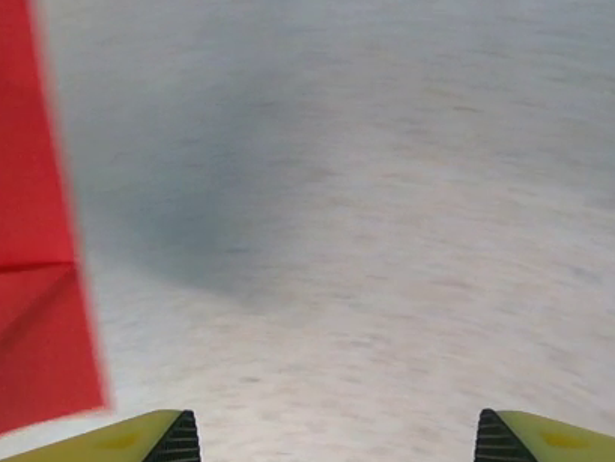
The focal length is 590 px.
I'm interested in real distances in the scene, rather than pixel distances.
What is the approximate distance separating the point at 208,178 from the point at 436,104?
0.152m

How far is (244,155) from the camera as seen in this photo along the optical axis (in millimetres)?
367

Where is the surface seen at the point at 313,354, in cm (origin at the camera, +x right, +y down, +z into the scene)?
(0.3, 6.4, 30.8)

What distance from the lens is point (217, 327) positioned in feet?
1.131

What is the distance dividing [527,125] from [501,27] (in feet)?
0.190

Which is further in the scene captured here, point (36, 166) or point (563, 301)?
point (563, 301)

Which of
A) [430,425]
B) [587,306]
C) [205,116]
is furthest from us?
[205,116]

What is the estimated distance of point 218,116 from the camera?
1.265ft

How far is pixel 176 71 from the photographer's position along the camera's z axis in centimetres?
41.9

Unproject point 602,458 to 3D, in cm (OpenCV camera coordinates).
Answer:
(3.6, 2.8, 7.1)

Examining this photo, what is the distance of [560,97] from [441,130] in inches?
2.33

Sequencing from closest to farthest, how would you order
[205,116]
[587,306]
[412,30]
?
1. [587,306]
2. [412,30]
3. [205,116]

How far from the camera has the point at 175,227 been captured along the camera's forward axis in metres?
0.382

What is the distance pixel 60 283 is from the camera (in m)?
0.203

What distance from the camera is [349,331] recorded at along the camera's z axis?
301mm

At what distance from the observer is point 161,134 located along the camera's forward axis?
16.14 inches

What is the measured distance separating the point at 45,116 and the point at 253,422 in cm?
20.5

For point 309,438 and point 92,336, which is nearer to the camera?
point 92,336

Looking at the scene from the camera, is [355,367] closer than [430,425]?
No

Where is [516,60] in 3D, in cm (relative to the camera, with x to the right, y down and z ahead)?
(10.5, -8.5, 28.9)

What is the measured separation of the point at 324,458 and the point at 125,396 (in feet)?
0.469

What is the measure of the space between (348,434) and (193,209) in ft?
0.561

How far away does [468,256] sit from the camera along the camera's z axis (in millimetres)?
278
